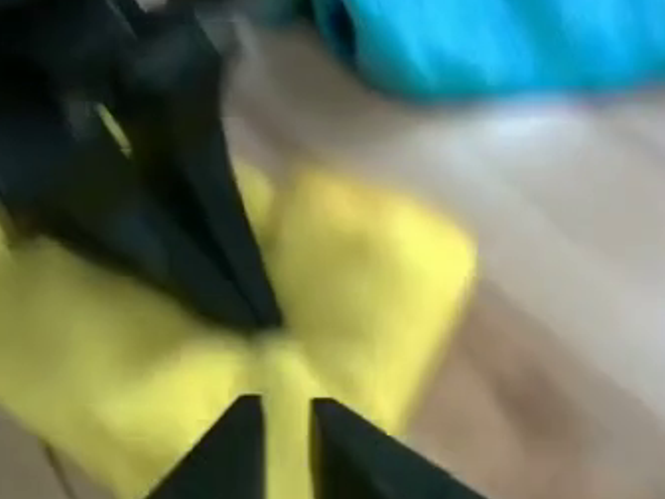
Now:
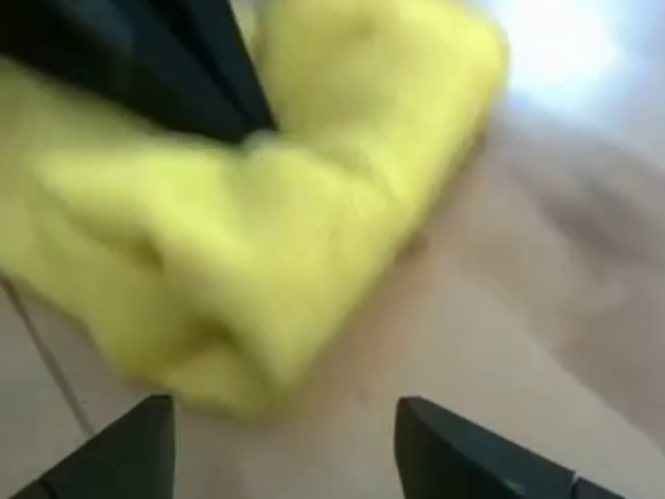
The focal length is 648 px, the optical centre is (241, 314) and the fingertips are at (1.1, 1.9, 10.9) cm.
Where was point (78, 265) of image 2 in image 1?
[111, 444]
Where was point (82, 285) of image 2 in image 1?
[113, 463]
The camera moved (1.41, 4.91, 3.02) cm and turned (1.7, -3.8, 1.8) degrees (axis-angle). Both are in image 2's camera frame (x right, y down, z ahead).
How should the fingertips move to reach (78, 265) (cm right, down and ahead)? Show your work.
Match in image 1: (111, 444)
Lens distortion: small
Corrected for the turn = (111, 444) rotated by (-1.7, 3.8, -1.8) degrees = (159, 466)
Parallax in y = 466 - 265 = 201 px
Pixels from centre = 466 - 314 = 152 px
Depth = (focal length * move down - pixels from centre * move ahead) / parallax = (648 * 4.91 - 152 * 3.02) / 201 = (3181.68 - 459.04) / 201 = 2722.64 / 201 = 13.5 cm
Right of the camera = (x - centre x) * depth / focal length = (78 - 241) * 13.5 / 648 = -3.4 cm
Down from the camera = (y - centre y) * depth / focal length = (265 - 314) * 13.5 / 648 = -1.0 cm
From the fingertips = (right, down, depth) - fingertips = (-3.4, -1.0, 13.5) - (1.1, 1.9, 10.9) = (-4.5, -2.9, 2.6) cm
Would closing now pinch that exact spot? no
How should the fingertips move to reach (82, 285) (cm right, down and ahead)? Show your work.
Match in image 1: (113, 463)
Lens distortion: small
Corrected for the turn = (113, 463) rotated by (-1.7, 3.8, -1.8) degrees = (161, 485)
Parallax in y = 485 - 285 = 200 px
Pixels from centre = 485 - 314 = 171 px
Depth = (focal length * move down - pixels from centre * move ahead) / parallax = (648 * 4.91 - 171 * 3.02) / 200 = (3181.68 - 516.42) / 200 = 2665.26 / 200 = 13.3 cm
Right of the camera = (x - centre x) * depth / focal length = (82 - 241) * 13.3 / 648 = -3.3 cm
Down from the camera = (y - centre y) * depth / focal length = (285 - 314) * 13.3 / 648 = -0.6 cm
From the fingertips = (right, down, depth) - fingertips = (-3.3, -0.6, 13.3) - (1.1, 1.9, 10.9) = (-4.4, -2.5, 2.4) cm
Would closing now pinch that exact spot? no
